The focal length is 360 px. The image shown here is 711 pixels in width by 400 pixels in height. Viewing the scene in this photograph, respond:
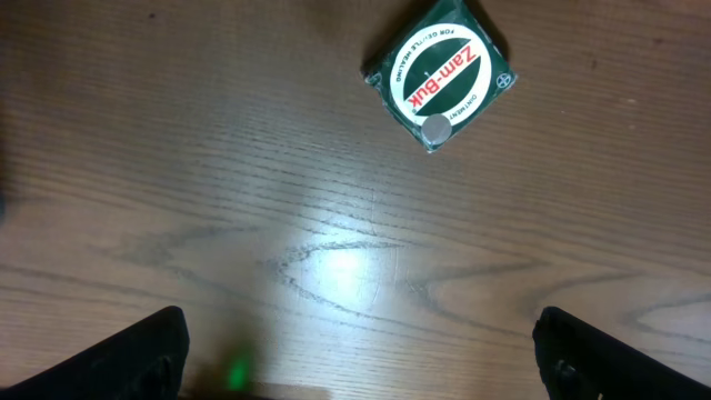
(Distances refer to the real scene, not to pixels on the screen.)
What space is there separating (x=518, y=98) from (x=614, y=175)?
9.6 centimetres

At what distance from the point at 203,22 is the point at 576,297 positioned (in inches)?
13.33

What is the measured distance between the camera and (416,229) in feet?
0.874

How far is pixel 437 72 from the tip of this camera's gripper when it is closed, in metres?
0.151

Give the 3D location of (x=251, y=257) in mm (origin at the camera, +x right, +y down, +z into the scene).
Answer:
(-80, 43, 272)

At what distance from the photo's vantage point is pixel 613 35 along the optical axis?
0.700 feet

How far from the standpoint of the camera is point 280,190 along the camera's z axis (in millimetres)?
250

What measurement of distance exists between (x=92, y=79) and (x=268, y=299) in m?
0.191

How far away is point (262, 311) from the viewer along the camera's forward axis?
0.295 metres

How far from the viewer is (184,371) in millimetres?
321

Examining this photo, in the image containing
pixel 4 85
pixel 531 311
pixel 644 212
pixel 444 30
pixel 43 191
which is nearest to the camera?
pixel 444 30

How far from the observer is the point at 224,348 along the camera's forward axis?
0.311 m

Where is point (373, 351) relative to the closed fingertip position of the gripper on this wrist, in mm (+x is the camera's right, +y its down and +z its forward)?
(15, 99, 223)

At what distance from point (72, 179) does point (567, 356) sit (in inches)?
11.51

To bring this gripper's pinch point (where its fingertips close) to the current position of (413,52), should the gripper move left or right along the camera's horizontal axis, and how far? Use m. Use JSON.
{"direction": "right", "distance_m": 0.030}

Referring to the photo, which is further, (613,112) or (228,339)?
(228,339)

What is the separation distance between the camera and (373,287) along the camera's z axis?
0.945ft

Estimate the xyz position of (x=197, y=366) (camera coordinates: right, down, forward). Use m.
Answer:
(-0.144, 0.147, 0.319)

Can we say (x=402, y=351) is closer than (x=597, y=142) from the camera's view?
No

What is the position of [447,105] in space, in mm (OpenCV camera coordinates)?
(50, -54, 204)

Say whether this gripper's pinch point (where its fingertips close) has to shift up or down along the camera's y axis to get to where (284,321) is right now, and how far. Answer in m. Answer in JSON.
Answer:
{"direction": "down", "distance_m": 0.067}

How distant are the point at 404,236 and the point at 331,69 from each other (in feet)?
0.419

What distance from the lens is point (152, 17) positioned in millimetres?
201

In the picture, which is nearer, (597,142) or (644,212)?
(597,142)

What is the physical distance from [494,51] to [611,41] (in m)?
0.083

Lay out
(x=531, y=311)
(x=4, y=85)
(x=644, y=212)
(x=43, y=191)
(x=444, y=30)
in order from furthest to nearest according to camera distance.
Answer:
(x=531, y=311) > (x=644, y=212) > (x=43, y=191) > (x=4, y=85) > (x=444, y=30)

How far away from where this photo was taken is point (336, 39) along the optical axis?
8.27 inches
